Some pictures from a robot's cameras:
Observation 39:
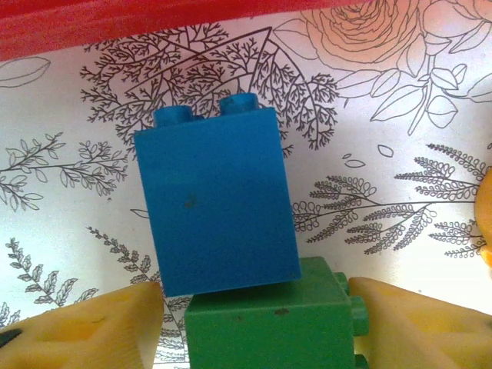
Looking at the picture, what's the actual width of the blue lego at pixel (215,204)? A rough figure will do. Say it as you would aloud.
Three centimetres
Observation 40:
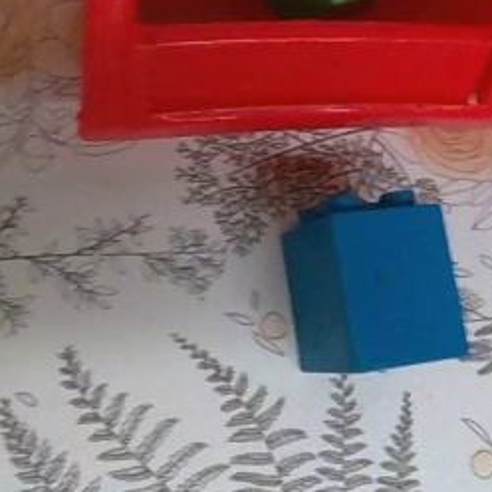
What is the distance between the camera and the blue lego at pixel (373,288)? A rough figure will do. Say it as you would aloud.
Nineteen centimetres
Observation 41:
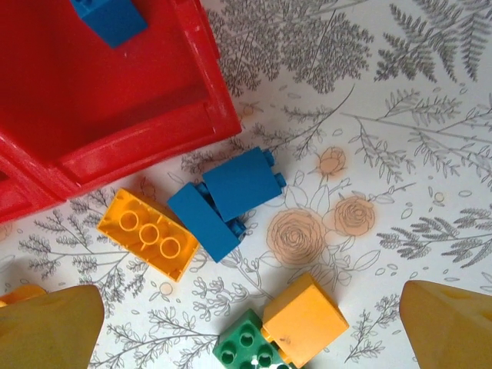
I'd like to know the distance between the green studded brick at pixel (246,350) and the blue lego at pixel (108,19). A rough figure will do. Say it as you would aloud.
Twenty-three centimetres
